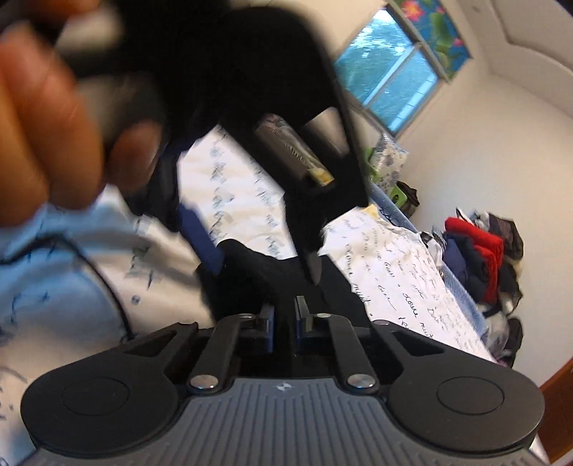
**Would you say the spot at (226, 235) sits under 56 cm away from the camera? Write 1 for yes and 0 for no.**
1

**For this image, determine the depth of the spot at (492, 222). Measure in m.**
approx. 1.670 m

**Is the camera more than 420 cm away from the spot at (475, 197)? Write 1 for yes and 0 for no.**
0

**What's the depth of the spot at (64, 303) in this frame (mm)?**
approx. 114 mm

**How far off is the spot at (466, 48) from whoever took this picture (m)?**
approx. 1.945 m

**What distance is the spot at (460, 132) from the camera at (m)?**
approx. 2.424 m

